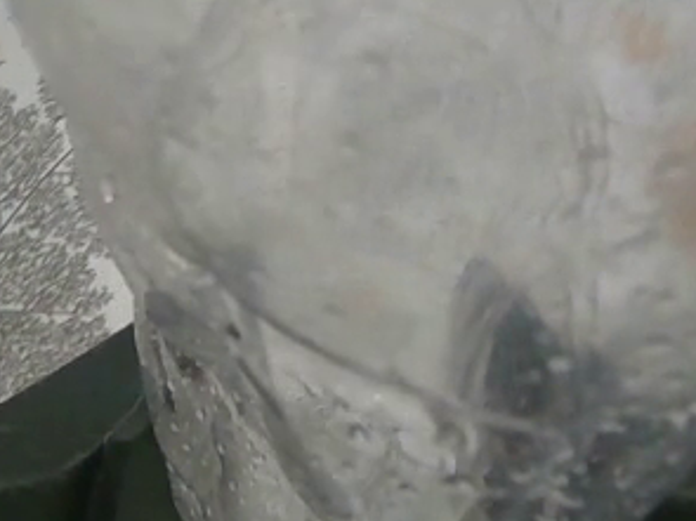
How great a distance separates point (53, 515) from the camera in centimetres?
6.1

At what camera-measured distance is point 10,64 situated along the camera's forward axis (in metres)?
0.277

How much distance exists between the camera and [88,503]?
67mm

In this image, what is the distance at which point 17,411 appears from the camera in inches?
3.39

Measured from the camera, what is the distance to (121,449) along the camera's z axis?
7.5 centimetres
